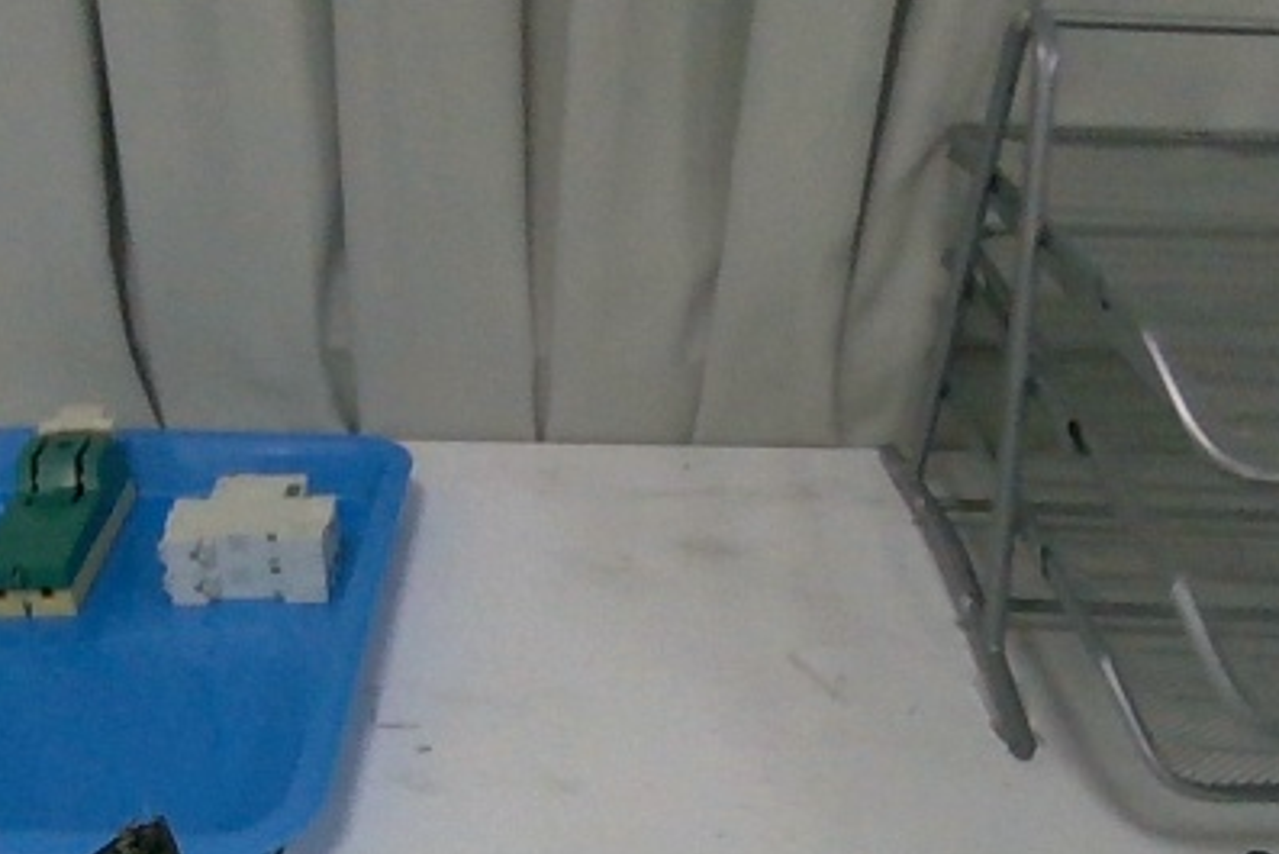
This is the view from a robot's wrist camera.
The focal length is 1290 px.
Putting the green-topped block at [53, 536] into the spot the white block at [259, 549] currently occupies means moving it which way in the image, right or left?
Right
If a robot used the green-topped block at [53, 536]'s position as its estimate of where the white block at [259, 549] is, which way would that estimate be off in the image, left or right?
Left
